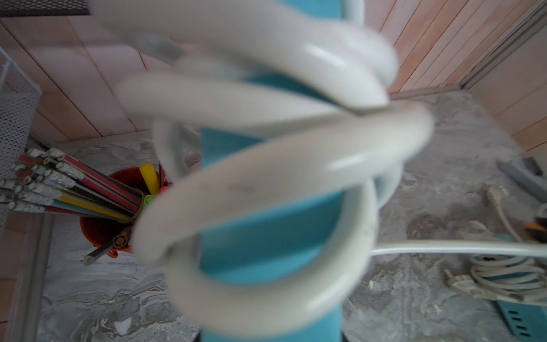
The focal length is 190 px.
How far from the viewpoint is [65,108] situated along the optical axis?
0.30 meters

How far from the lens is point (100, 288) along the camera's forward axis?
0.27m

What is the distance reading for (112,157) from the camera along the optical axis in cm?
36.2

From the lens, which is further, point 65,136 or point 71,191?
point 65,136

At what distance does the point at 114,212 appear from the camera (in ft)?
0.66

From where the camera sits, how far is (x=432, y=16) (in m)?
0.42

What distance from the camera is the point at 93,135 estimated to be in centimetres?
35.1

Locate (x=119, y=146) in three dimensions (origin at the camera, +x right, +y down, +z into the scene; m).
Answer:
(-0.290, -0.052, 0.373)

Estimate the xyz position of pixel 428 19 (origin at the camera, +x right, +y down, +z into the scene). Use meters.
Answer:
(0.353, -0.320, 0.422)

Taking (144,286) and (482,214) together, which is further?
(482,214)

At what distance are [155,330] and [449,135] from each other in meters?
0.75

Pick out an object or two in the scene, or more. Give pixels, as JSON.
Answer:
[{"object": "power strip", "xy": [266, 233]}, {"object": "white cord", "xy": [251, 178]}]

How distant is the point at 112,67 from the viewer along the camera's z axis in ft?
0.91

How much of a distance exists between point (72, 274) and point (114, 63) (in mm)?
291

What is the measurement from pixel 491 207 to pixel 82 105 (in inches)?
32.25

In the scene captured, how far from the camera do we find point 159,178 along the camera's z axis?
0.769 feet

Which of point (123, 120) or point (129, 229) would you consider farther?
point (123, 120)

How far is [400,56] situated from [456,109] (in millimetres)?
261
